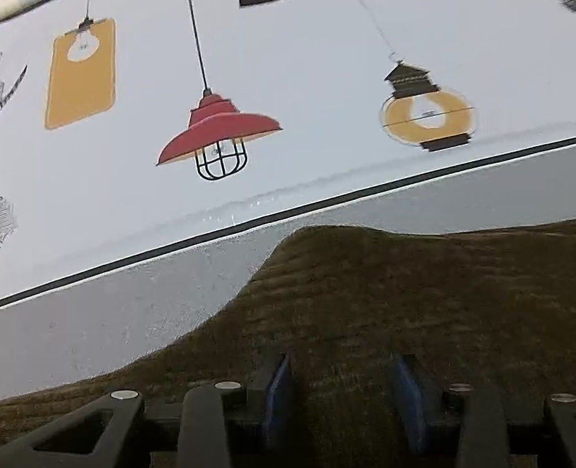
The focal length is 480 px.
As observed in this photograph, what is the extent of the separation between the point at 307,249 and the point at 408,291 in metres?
0.049

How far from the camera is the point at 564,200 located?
255 mm

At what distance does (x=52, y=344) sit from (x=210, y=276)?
10.3cm

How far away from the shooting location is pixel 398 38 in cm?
32.7

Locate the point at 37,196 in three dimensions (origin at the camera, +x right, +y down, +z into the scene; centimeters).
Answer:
(-17.1, -2.6, 28.9)

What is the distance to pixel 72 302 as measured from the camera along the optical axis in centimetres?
25.3

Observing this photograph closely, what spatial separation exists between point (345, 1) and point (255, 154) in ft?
0.549

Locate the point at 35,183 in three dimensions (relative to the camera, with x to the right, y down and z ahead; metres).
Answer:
(-0.176, -0.036, 0.294)

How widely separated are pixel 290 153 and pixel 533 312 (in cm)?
16.7

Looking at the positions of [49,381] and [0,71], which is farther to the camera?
[0,71]

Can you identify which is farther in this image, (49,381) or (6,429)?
(49,381)

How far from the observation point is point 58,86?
33.5cm

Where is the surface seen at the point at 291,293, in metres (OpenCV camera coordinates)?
(0.001, 0.026, 0.206)

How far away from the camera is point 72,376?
0.234m

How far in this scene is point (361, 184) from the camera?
10.67 inches

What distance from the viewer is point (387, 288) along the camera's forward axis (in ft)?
0.645

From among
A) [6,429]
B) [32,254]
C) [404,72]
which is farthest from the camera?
[404,72]

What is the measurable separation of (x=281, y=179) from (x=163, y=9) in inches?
8.33

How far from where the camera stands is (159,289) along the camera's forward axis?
0.253 metres

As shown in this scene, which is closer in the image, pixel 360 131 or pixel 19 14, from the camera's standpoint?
pixel 360 131

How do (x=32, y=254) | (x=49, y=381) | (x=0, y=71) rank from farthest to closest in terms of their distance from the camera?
(x=0, y=71) → (x=32, y=254) → (x=49, y=381)

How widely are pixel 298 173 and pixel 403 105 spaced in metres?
0.086

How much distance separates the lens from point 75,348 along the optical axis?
0.790 feet
